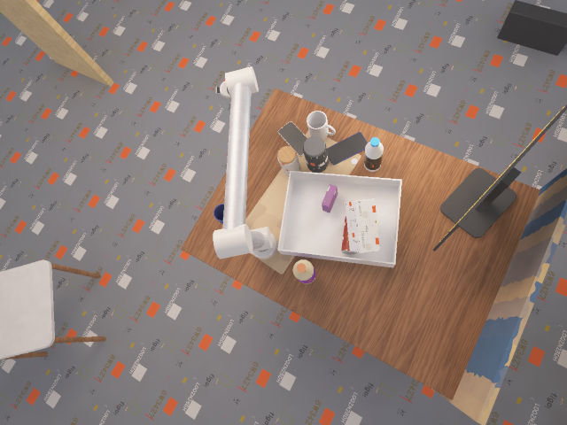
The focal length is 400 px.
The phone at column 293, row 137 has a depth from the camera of 1.59m.
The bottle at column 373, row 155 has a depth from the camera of 1.38m.
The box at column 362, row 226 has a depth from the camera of 1.28m.
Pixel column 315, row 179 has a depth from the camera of 1.51m.
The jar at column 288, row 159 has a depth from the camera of 1.43m.
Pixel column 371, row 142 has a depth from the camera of 1.34m.
